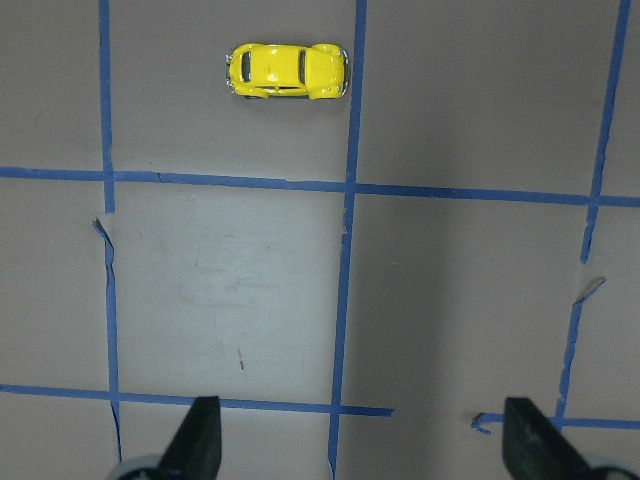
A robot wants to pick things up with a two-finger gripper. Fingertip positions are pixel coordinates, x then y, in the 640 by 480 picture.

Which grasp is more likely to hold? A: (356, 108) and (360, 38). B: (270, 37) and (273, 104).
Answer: B

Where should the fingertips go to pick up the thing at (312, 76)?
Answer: [[287, 38], [288, 108]]

